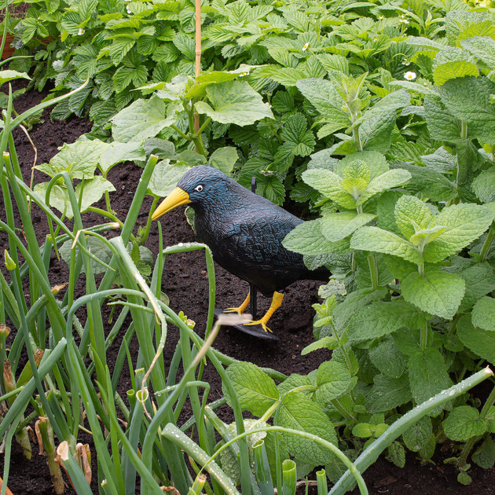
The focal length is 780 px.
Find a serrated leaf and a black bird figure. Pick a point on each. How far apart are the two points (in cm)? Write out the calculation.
Serrated leaf: pixel (384, 320), depth ~ 80.6 cm
Black bird figure: pixel (241, 232), depth ~ 104.9 cm
Gap across the image ~ 17.6 cm
Depth gap = 104.9 - 80.6 = 24.3 cm
Distance = sqrt(gap across the image**2 + depth gap**2) = sqrt(17.6**2 + 24.3**2) = 30.0 cm
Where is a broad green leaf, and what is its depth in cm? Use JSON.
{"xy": [233, 104], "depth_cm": 127.3}
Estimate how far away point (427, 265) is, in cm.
80.5
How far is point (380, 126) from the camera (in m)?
0.865
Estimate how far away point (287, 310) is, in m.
1.208
